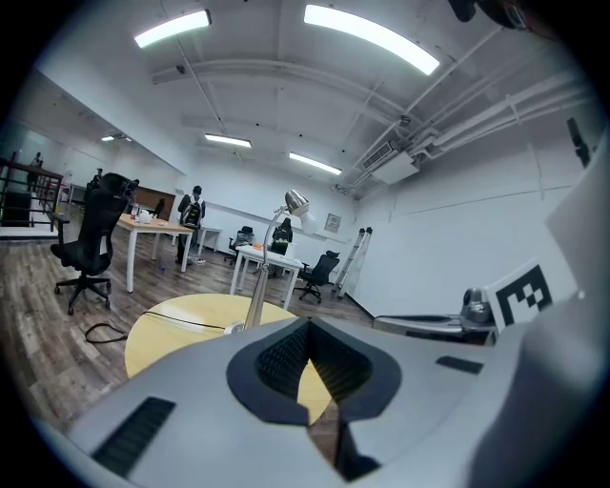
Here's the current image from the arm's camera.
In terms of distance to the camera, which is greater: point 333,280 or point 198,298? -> point 333,280
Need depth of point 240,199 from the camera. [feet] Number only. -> 13.7
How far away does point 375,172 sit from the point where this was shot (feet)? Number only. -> 8.7
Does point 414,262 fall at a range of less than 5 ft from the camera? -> no
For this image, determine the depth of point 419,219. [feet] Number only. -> 6.9
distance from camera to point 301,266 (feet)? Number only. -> 6.1
